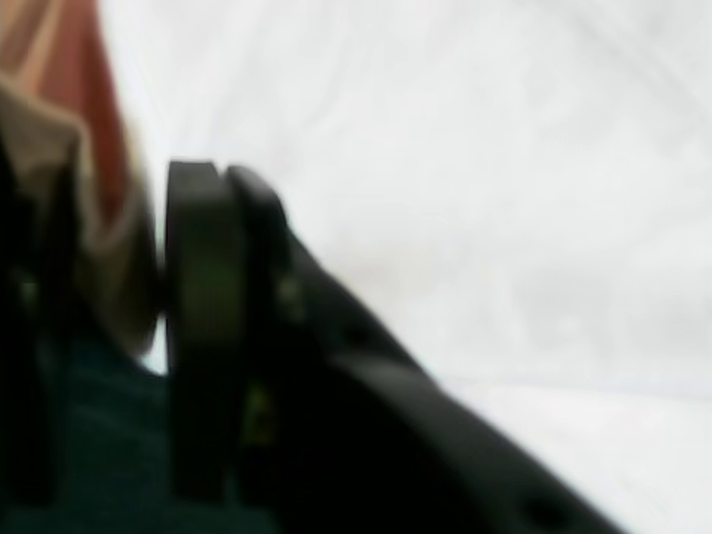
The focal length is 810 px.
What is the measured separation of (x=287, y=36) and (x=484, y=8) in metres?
0.046

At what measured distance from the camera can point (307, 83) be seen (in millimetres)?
159

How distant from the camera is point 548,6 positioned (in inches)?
7.34

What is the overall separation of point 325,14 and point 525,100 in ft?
0.172

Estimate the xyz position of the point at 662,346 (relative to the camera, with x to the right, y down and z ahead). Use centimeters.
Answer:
(7.2, 1.9, 22.6)

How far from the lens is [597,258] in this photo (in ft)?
0.679

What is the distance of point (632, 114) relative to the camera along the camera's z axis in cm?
20.5

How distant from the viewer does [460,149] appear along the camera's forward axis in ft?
0.602

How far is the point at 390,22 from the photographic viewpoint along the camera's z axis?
0.548 ft

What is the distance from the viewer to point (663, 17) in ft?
0.668

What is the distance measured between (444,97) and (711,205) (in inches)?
3.18

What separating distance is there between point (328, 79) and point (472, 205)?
45 millimetres

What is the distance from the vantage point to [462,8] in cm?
17.5

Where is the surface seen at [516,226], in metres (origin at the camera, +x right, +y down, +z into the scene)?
(0.034, -0.009, 0.194)

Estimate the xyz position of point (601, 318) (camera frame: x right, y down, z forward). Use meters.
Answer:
(0.055, 0.012, 0.212)

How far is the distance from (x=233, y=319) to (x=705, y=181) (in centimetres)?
15.9

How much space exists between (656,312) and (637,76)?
57 millimetres

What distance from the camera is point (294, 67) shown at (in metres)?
0.156
